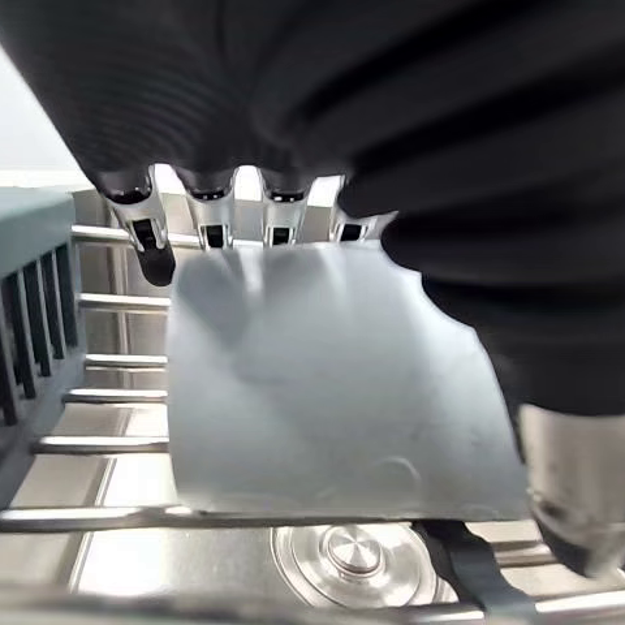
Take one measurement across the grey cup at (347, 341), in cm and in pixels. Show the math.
True span ≈ 7.9 cm
Endpoints: (347, 242), (347, 517)
Span in pixels = 517 − 242 = 275 px
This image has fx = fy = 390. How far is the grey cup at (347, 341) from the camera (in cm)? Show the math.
Depth = focal length × true span ÷ span in pixels = 390 × 7.9 ÷ 275 = 11.2 cm
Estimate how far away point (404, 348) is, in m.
0.106
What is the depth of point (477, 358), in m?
0.106
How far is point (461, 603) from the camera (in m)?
0.076
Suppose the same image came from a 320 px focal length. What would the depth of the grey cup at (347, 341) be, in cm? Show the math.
Depth = focal length × true span ÷ span in pixels = 320 × 7.9 ÷ 275 = 9.2 cm
